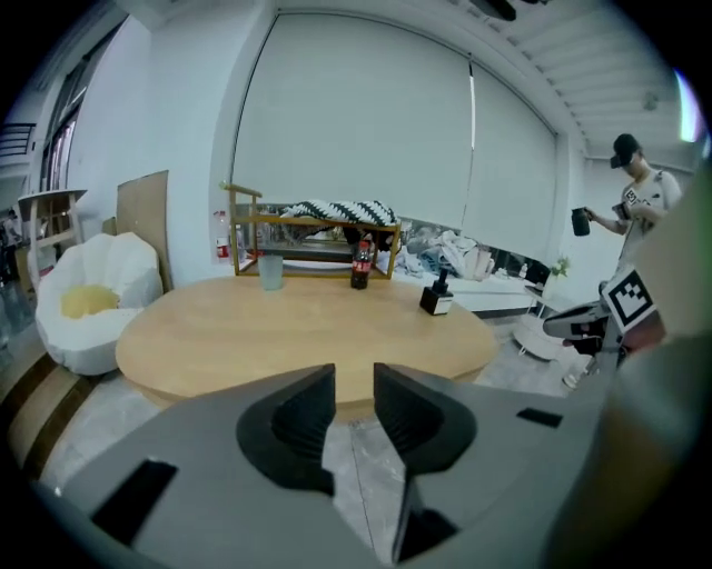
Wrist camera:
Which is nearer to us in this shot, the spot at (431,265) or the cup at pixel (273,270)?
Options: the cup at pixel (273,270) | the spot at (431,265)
the cup at pixel (273,270)
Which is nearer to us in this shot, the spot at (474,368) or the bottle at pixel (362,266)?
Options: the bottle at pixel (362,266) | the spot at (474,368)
the spot at (474,368)
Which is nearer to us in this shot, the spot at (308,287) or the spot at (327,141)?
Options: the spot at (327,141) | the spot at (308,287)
the spot at (308,287)
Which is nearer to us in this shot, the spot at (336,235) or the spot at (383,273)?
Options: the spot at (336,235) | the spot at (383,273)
the spot at (383,273)
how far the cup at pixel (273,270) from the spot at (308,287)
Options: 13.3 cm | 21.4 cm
13.3 cm
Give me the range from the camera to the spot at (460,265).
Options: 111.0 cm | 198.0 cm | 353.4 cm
111.0 cm
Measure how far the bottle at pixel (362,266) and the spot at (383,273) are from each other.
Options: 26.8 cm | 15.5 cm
26.8 cm
